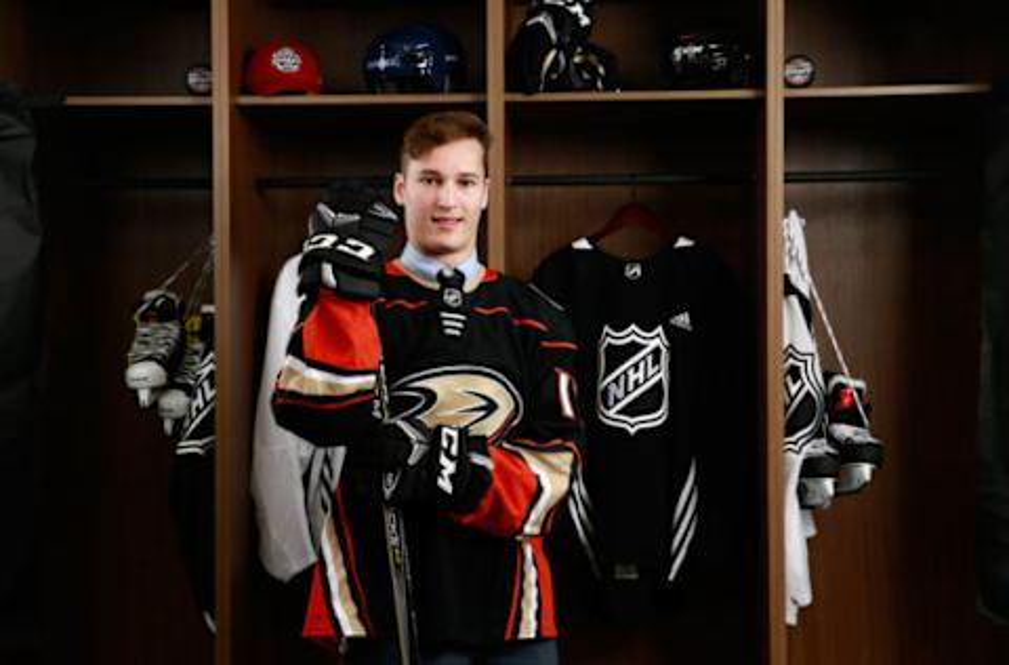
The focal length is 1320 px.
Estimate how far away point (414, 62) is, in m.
2.676
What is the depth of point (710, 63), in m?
2.650
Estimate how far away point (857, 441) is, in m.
2.623
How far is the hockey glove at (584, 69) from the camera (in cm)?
266.2
